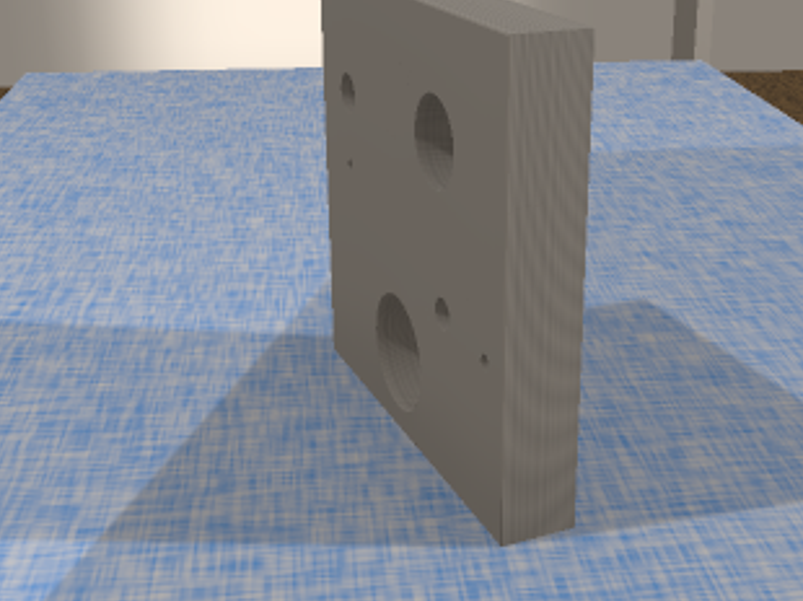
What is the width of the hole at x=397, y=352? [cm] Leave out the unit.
4.2
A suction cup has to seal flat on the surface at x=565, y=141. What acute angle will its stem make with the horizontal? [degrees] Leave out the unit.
0
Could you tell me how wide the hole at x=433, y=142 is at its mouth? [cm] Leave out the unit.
3.0
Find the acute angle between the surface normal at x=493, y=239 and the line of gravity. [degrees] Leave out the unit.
90
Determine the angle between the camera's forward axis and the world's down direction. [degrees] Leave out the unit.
67
